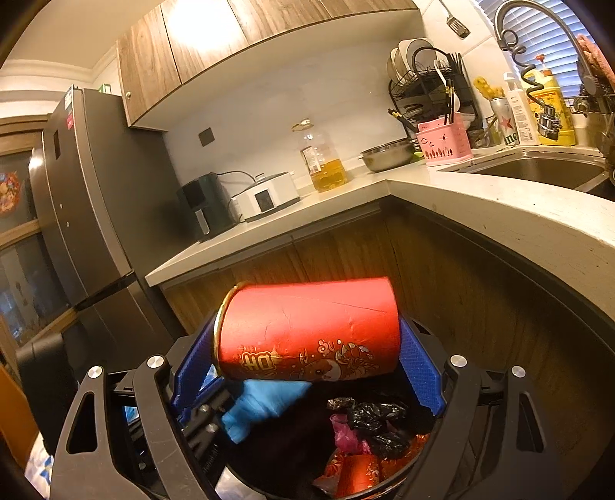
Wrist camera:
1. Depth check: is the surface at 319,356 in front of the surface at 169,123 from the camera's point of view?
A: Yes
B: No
A
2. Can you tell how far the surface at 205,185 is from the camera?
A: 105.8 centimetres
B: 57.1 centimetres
A
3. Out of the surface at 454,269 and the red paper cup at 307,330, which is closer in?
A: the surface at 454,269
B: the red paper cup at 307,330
B
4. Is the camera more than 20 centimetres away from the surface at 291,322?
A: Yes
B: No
B
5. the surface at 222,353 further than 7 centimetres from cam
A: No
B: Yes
B
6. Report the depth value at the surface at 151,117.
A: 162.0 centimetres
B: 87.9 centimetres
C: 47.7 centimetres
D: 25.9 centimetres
B
